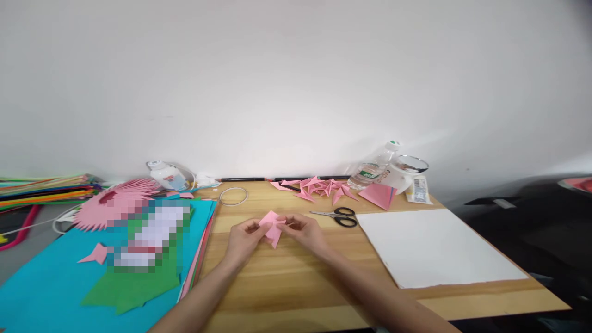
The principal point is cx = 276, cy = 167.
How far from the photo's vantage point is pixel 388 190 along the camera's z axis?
41.1 centimetres

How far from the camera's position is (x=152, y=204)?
0.43m

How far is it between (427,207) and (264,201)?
0.47 metres

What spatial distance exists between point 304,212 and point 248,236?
0.591ft

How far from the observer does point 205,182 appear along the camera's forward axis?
46.0cm

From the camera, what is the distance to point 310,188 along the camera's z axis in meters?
0.47

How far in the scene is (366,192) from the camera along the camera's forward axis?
0.46 m

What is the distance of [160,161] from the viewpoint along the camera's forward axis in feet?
1.20

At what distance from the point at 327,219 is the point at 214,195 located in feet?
1.10

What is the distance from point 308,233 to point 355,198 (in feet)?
0.80

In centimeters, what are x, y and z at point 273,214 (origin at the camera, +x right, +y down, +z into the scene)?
(-0.7, 13.9, 32.7)

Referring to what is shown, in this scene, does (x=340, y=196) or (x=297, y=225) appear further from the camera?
(x=340, y=196)

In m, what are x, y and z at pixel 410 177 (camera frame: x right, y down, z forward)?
(0.365, 0.036, 0.400)

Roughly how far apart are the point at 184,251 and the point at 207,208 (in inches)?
4.67

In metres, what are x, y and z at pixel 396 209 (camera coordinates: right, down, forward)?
(0.335, 0.156, 0.413)

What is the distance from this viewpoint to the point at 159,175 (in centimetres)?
37.8

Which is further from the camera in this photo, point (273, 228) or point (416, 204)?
point (416, 204)

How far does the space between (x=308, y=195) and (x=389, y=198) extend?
8.89 inches

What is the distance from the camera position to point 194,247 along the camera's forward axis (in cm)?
31.4

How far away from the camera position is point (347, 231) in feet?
1.18

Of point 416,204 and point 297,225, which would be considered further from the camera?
point 416,204
